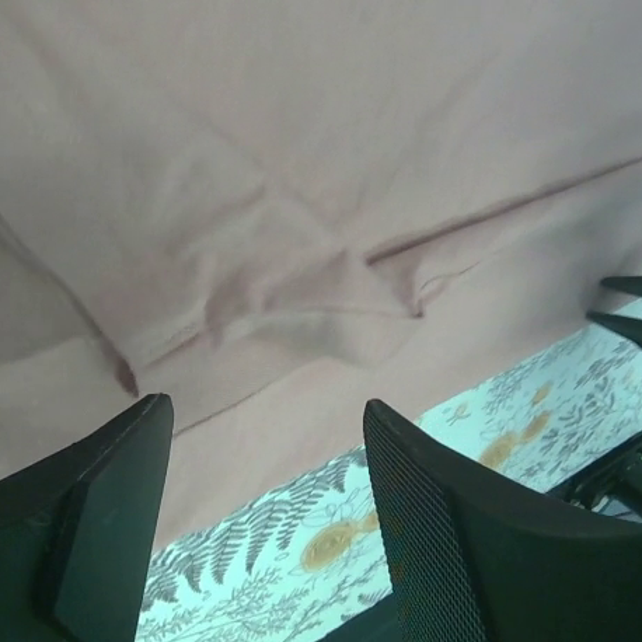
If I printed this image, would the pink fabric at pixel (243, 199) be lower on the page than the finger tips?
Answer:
No.
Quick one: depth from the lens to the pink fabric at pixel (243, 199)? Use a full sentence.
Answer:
The camera is 6.9 inches from the pink fabric at pixel (243, 199).
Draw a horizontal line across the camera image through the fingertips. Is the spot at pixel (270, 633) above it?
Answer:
No.
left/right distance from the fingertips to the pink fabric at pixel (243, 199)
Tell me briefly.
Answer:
I'd say 0.3 inches left.
